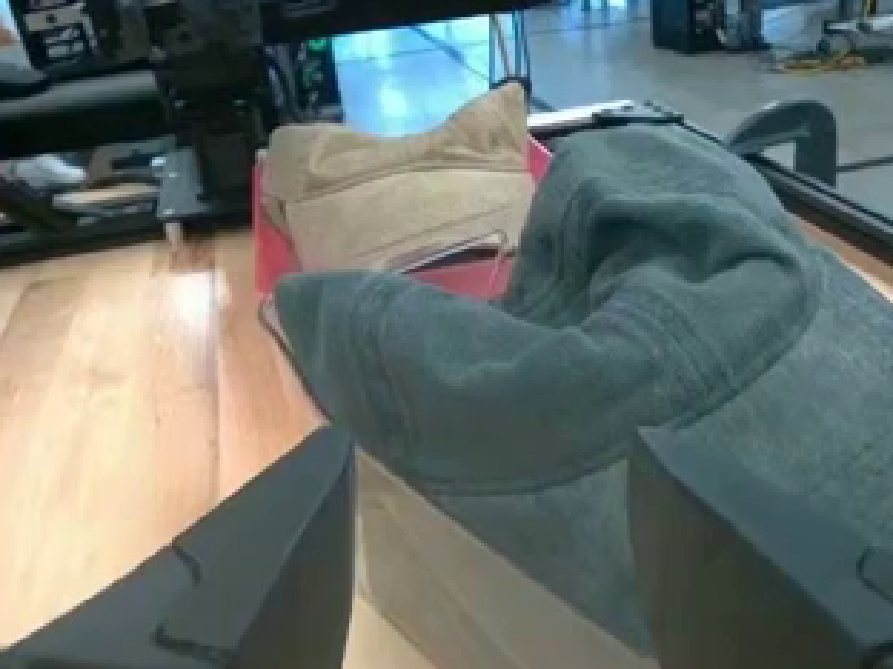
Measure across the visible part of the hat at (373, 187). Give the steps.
Physical size ≈ 16.5 cm
Opposite edges: (263, 205), (524, 163)
Apparent size = √((524 − 263)² + (205 − 163)²) = 264 px
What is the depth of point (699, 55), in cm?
452.4
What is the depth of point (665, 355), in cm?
23.5
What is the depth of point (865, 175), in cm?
297.4
